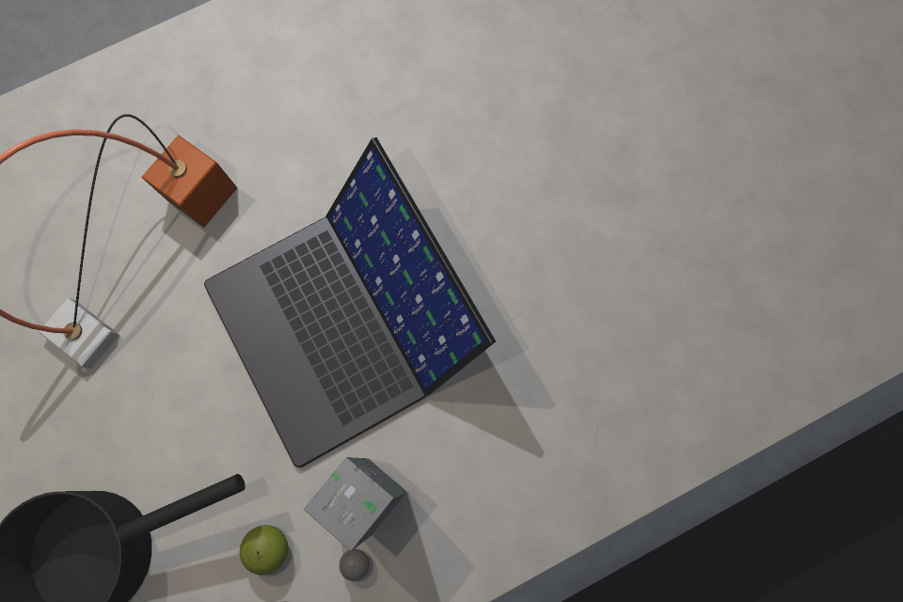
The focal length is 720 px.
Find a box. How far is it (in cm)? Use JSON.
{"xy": [355, 500], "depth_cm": 79.5}
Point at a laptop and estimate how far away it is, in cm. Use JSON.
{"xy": [349, 315], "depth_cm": 102.8}
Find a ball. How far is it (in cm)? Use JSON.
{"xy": [354, 564], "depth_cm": 92.8}
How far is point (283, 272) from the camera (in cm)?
104.3
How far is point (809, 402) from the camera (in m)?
1.00
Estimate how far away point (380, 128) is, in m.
1.10
